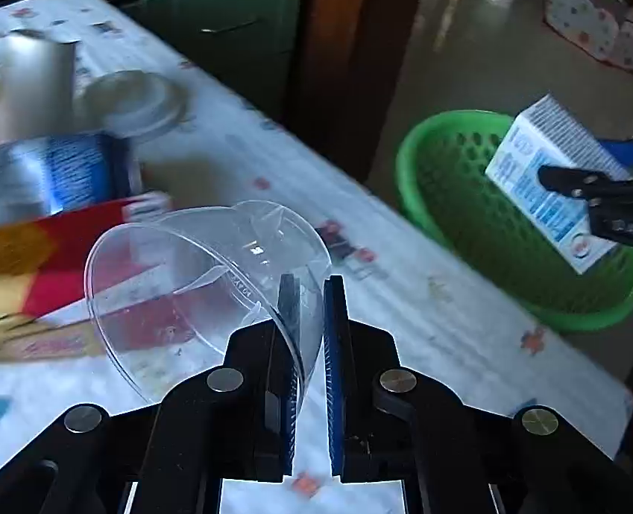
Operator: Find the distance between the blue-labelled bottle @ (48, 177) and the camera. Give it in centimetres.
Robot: 20.7 cm
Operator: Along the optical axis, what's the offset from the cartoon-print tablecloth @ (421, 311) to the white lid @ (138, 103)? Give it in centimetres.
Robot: 5.4 cm
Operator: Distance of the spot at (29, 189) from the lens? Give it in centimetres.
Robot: 20.4 cm
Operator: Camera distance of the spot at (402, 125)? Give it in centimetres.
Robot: 174.4 cm
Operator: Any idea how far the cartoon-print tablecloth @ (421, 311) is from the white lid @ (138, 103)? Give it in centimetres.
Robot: 25.1 cm
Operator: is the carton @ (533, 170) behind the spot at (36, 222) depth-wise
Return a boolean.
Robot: true
